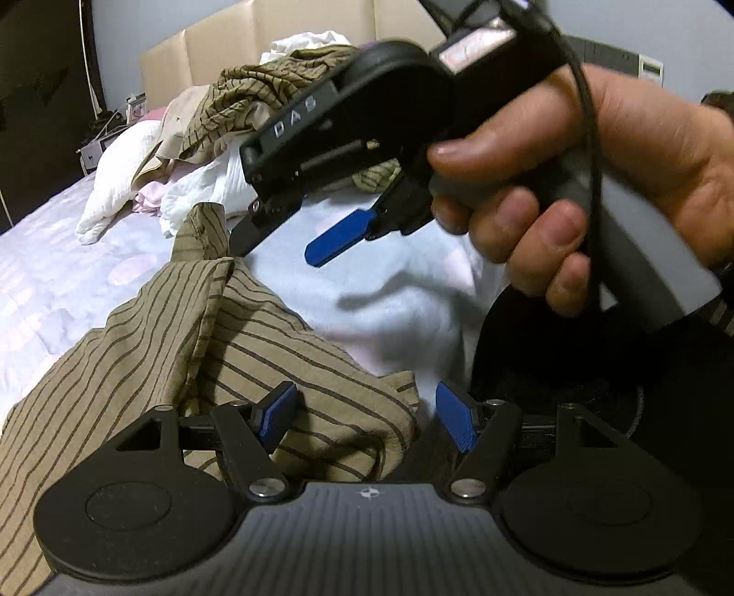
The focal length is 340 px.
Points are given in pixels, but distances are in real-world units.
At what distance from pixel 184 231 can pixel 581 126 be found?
254 mm

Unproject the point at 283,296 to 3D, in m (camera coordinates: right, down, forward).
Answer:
(-0.070, -0.005, 0.267)

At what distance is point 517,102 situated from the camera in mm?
101

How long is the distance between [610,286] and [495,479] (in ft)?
0.272

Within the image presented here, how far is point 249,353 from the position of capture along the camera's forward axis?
17.7cm

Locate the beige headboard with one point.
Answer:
(275, 41)

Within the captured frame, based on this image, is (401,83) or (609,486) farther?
(401,83)

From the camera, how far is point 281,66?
1.138 feet

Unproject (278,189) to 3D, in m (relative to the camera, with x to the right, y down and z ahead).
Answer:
(-0.041, -0.050, 0.141)

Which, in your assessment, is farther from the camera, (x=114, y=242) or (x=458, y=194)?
(x=114, y=242)

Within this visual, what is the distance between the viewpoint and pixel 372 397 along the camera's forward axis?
15.1 cm

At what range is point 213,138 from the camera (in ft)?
1.079

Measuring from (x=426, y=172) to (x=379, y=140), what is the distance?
2.8cm

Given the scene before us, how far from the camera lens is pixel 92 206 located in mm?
446

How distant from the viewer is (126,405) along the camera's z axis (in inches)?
5.91

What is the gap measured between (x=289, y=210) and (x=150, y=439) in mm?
119

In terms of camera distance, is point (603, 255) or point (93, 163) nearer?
point (603, 255)

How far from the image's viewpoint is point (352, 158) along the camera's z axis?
131 millimetres
